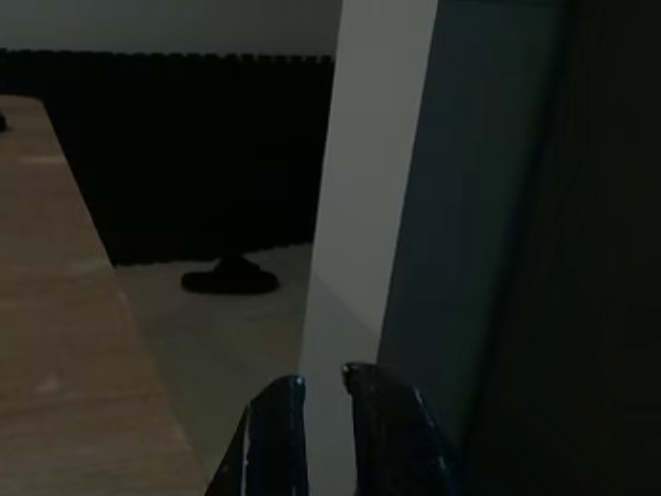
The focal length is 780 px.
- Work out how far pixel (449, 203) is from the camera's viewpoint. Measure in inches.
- 27.9 inches
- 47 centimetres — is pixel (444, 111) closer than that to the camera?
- no
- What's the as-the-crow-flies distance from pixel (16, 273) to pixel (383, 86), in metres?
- 0.411 metres
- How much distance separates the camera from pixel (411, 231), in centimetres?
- 70.3 centimetres
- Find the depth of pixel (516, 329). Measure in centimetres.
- 76.1 centimetres
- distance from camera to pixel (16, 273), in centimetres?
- 37.8 centimetres
